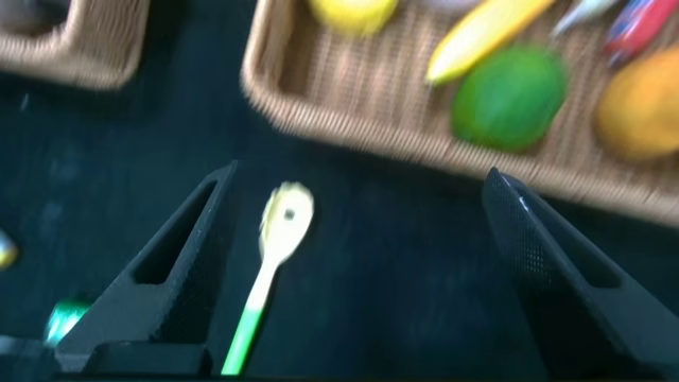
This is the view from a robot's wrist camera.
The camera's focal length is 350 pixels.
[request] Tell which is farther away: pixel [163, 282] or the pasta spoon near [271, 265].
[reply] The pasta spoon near [271, 265]
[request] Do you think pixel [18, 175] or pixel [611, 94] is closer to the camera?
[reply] Pixel [611, 94]
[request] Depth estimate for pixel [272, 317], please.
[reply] 11.1 inches
